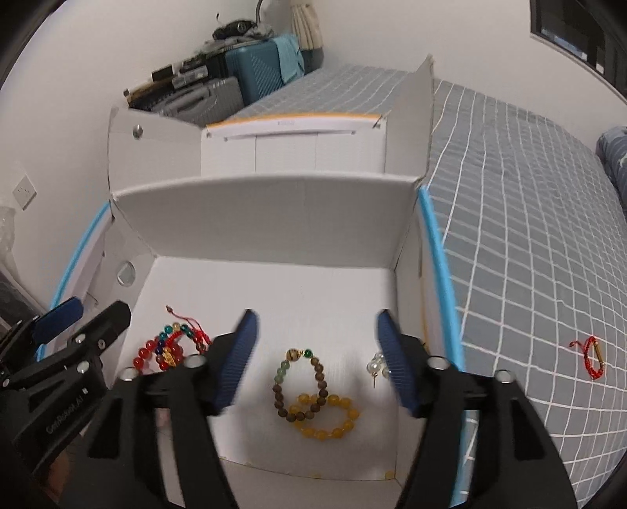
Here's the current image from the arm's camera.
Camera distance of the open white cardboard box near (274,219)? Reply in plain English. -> From where the picture was taken, the open white cardboard box near (274,219) is about 21.8 cm away.
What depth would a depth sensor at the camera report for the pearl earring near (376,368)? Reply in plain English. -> The z-distance from the camera to the pearl earring near (376,368) is 19.8 cm.
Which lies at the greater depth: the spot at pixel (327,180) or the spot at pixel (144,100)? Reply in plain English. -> From the camera's viewpoint, the farther of the spot at pixel (327,180) and the spot at pixel (144,100) is the spot at pixel (144,100).
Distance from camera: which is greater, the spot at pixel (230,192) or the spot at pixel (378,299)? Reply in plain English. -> Between the spot at pixel (230,192) and the spot at pixel (378,299), the more distant from the lens is the spot at pixel (378,299).
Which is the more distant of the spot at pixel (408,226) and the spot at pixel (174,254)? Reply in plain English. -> Of the spot at pixel (408,226) and the spot at pixel (174,254), the more distant from the viewpoint is the spot at pixel (174,254).
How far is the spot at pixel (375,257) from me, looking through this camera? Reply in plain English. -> The camera depth at the spot at pixel (375,257) is 24.7 cm.
